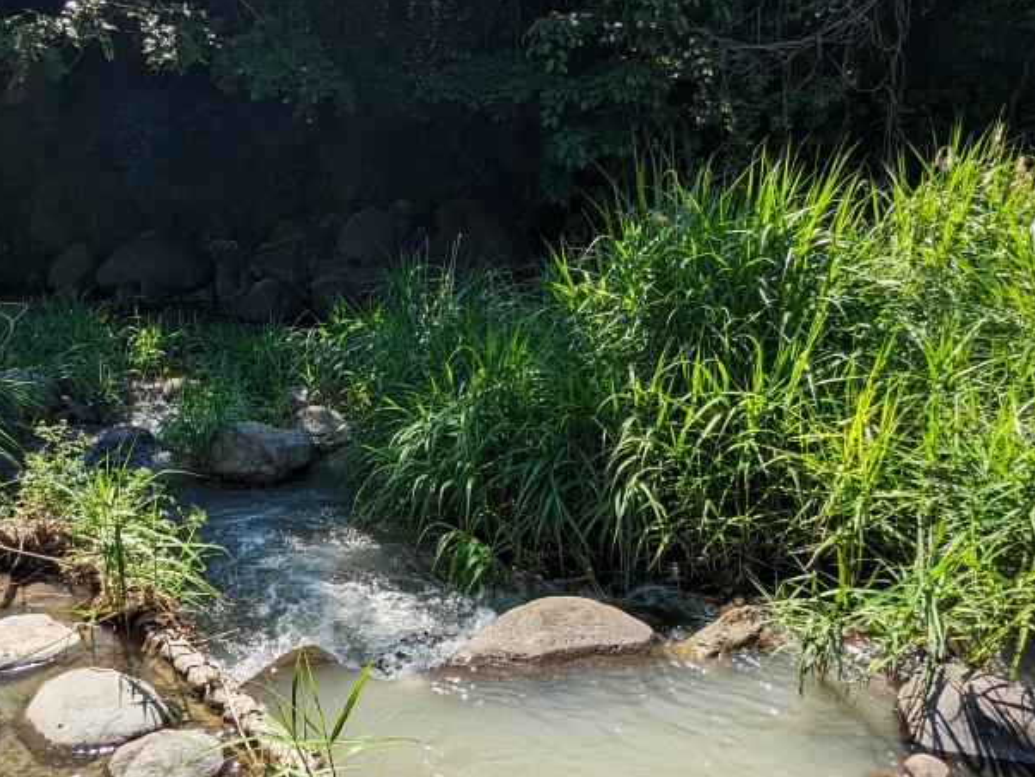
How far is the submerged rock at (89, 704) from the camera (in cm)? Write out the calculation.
Edge pixels: (35, 731), (148, 684)
Real span ≈ 34.2 cm
Span in pixels = √((148 - 35)² + (731 - 684)²) = 122 px
Focal length ≈ 890 px
Distance = focal length · real span / span in pixels = 890 · 34.2 / 122 = 249.5 cm
